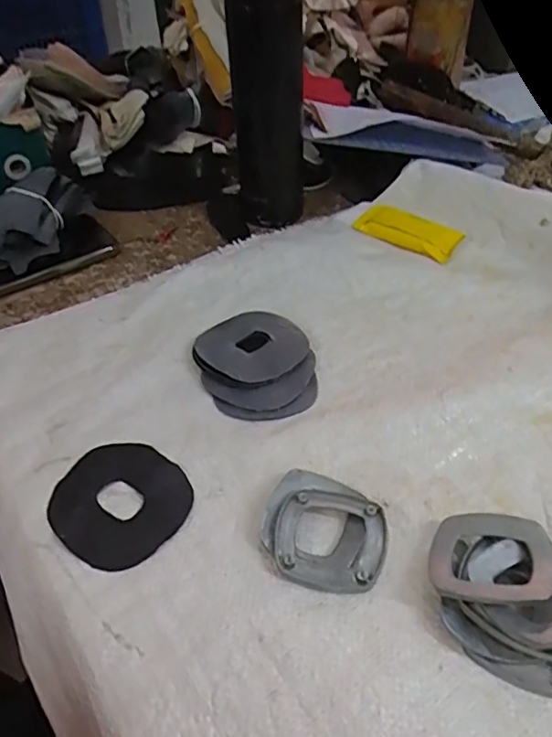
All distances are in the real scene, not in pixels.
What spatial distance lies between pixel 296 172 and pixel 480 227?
191 millimetres

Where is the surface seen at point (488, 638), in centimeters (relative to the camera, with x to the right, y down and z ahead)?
(10.5, 13.3, 27.8)

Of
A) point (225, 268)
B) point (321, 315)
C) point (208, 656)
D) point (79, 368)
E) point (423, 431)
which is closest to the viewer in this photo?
point (208, 656)

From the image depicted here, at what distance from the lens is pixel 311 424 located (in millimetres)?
386

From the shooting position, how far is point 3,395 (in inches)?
16.12

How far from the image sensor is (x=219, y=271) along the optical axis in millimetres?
522

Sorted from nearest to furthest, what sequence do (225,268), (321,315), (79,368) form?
(79,368) → (321,315) → (225,268)

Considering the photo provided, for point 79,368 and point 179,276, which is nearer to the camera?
point 79,368

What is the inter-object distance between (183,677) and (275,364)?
217 mm

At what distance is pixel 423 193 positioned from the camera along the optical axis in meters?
0.591

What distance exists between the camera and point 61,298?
0.495 m

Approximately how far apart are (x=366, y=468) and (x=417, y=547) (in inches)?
2.29

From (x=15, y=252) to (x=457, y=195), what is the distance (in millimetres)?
431

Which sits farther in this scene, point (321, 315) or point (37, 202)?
point (37, 202)

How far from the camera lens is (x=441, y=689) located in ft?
0.891

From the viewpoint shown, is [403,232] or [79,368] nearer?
[79,368]

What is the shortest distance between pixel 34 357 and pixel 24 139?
0.307m

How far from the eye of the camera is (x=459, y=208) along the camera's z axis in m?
0.570

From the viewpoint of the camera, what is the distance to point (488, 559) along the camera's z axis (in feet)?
0.974

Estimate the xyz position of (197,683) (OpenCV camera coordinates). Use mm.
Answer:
(-38, 152, 272)

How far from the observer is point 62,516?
333mm

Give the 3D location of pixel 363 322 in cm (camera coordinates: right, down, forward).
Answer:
(7.3, -3.9, 47.2)

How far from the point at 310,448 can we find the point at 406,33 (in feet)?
2.090
